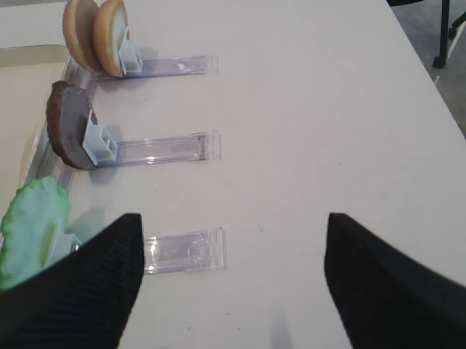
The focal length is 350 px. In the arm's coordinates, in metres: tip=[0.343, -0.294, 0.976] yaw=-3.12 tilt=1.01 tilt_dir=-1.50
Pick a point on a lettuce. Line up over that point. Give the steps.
Lettuce: at (33, 226)
Spot straight below the gripper: (251, 344)
Offset right in the picture ≈ -0.165 m
Offset up in the picture ≈ 0.071 m
Picture right, in the arm's axes = (cos(yaw), sin(yaw)) = (cos(-3.12), sin(-3.12)) = (-1.000, -0.022)
Picture up, in the arm's axes = (-sin(yaw), cos(yaw)) = (0.022, -1.000)
Move = offset right × picture right + offset up × picture up = -0.165 × (-1.000, -0.022) + 0.071 × (0.022, -1.000) = (0.167, -0.067) m
New position = tip + move = (0.343, -0.294) + (0.167, -0.067) = (0.510, -0.361) m
Distance to move = √(0.167² + (-0.067)²) = 0.180 m
Lined up before the move (within 0.02 m)? 0.180 ≥ 0.02, so no
